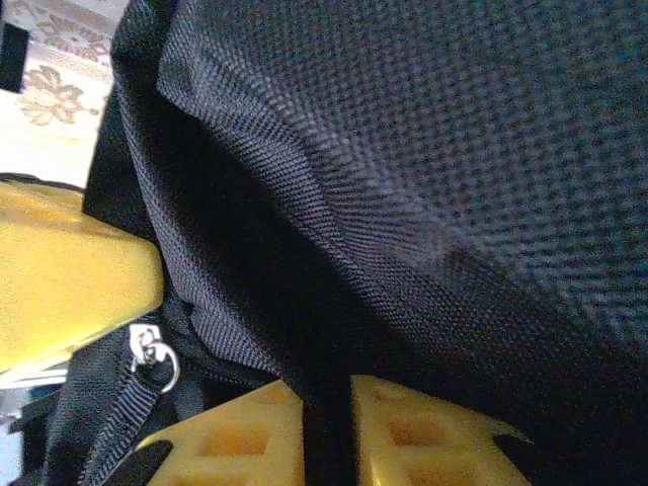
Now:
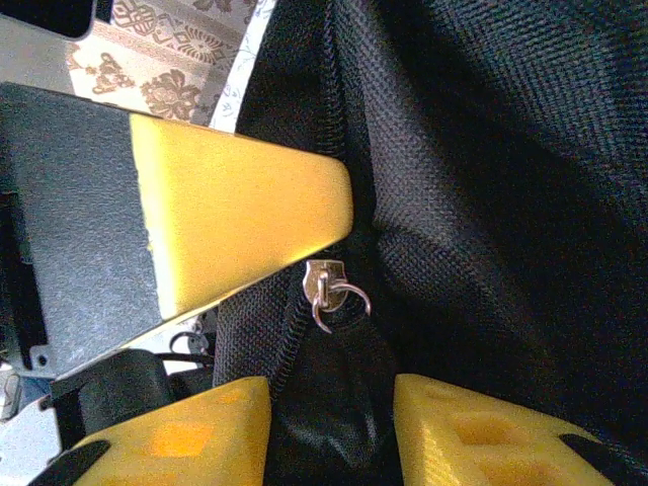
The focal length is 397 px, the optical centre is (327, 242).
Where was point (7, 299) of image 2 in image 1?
out of view
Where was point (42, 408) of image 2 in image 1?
[7, 432]
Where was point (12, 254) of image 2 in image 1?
out of view
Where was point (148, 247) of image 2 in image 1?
out of view
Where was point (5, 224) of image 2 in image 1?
out of view
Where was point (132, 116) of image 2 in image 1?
moved
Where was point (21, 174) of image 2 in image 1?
out of view
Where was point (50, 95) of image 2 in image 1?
out of view
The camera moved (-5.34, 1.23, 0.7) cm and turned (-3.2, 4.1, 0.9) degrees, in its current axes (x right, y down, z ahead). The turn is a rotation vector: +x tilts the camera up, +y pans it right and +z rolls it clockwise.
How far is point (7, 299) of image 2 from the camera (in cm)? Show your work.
Match in image 1: out of view, so can't triangulate
Estimated depth ≈ 8.7 cm
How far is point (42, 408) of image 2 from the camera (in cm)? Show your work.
Match in image 1: (7, 432)
Lens distortion: small
Without the rotation = (7, 432) rotated by (3.2, -4.1, -0.9) degrees = (-30, 422)
Disparity in x = -30 - 42 = -72 px
Pixels from centre = -30 - 327 = -357 px
Depth = (focal length · move right - pixels from centre · move ahead) / disparity = (397 · (-5.34) - (-357) · 0.7) / (-72) = (-2119.98 - (-249.9)) / (-72) = -1870.08 / (-72) = 26.0 cm
